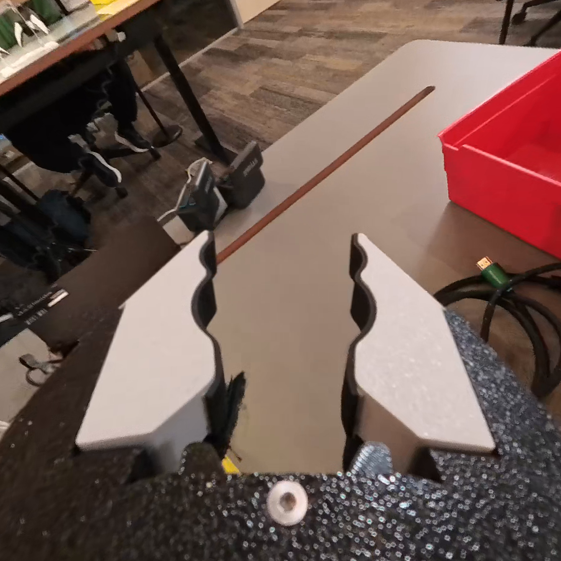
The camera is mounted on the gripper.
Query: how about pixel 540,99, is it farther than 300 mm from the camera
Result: Yes.
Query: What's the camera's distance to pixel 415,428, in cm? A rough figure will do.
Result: About 6 cm from the camera.
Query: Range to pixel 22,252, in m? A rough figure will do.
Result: Maybe 1.77 m.
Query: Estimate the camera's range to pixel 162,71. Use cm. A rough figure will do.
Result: It's 343 cm away.
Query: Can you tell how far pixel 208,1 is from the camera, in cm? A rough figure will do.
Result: I'd say 332 cm.
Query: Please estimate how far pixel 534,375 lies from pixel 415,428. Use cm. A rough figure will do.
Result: Estimated: 31 cm.
